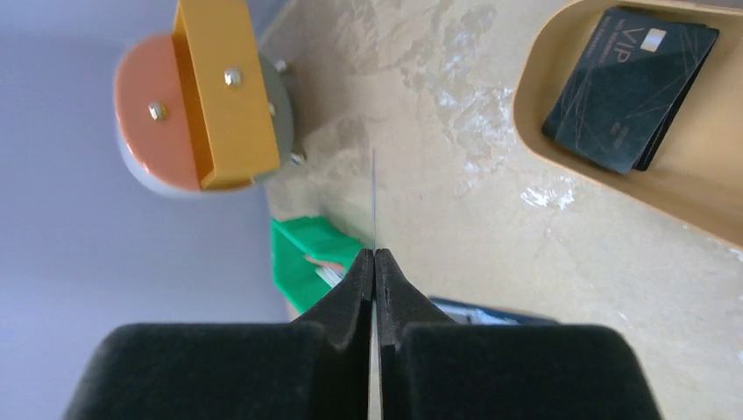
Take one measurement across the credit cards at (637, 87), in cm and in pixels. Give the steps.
Real size: about 6.5 cm
Edges: (581, 56), (678, 109)
Size in pixels = sqrt((678 - 581)^2 + (109 - 56)^2) = 111 px
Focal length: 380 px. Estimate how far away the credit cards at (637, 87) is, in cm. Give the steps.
Depth = focal length * real size / size in pixels = 380 * 6.5 / 111 = 22.3 cm
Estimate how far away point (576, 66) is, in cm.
25.0
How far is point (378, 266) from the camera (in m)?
0.120
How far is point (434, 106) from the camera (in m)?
0.388
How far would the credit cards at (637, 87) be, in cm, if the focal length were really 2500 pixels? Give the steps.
Depth = focal length * real size / size in pixels = 2500 * 6.5 / 111 = 146.4 cm
